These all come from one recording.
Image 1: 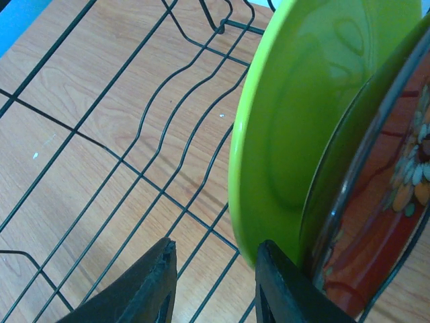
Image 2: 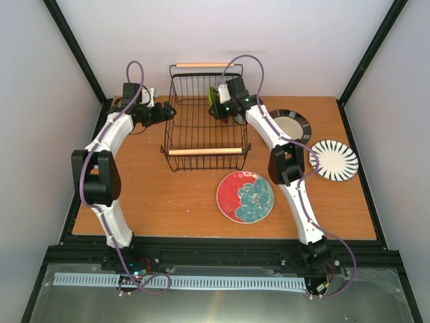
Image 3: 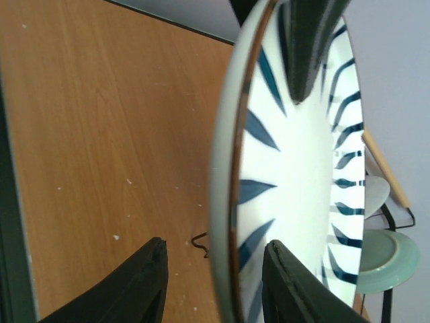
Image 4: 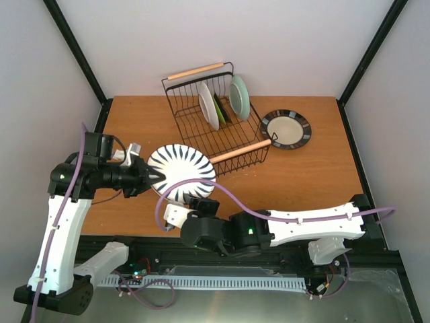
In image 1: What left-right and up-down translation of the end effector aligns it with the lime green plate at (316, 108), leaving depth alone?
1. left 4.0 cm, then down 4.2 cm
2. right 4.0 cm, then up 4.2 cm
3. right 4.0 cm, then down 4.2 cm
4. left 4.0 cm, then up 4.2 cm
2.
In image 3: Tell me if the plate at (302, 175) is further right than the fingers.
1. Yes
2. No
1.
